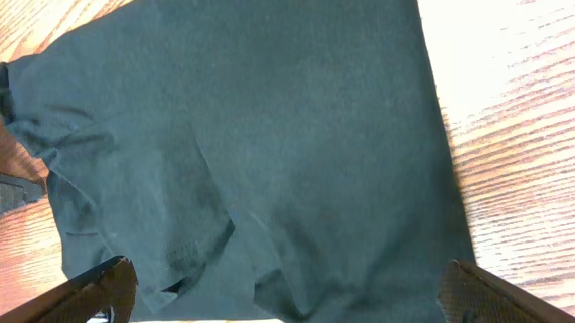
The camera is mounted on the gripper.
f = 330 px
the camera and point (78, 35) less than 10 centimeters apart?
No
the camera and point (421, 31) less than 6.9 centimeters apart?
No
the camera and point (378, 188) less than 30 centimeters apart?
Yes
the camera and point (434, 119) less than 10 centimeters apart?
No
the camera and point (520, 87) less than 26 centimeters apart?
Yes
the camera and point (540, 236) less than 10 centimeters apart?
No
